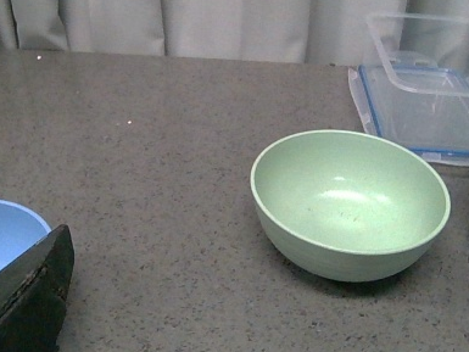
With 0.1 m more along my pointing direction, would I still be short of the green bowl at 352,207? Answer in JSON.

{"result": true}

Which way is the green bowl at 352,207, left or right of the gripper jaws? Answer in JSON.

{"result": "right"}

